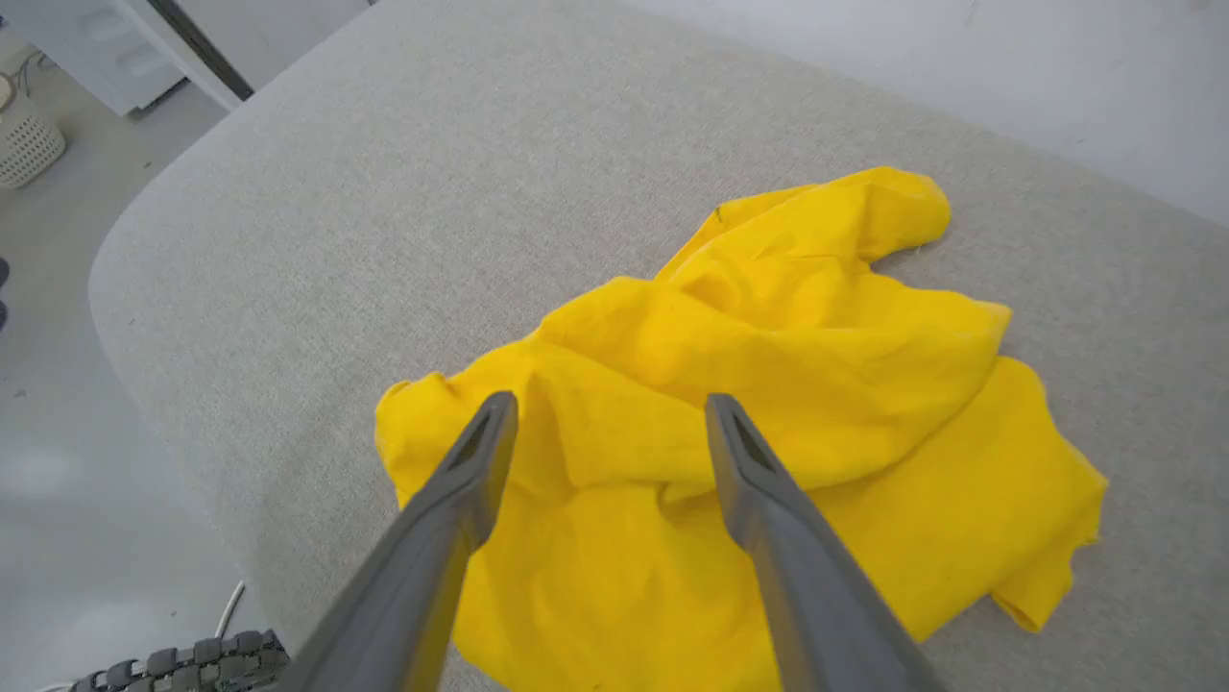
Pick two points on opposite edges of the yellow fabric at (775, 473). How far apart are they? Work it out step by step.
True size ≈ 21.8 cm
Edge pixels: (460, 649), (996, 352)
Apparent size = sqrt((996 - 460)^2 + (649 - 352)^2) = 613 px
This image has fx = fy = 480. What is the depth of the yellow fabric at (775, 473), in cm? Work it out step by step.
Distance from the camera = focal length * true size / apparent size = 480 * 21.8 / 613 = 17.1 cm
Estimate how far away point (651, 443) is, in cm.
14.3
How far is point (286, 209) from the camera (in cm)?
33.4
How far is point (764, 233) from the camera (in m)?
0.218
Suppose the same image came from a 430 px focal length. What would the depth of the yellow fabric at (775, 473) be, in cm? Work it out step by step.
Distance from the camera = focal length * true size / apparent size = 430 * 21.8 / 613 = 15.3 cm
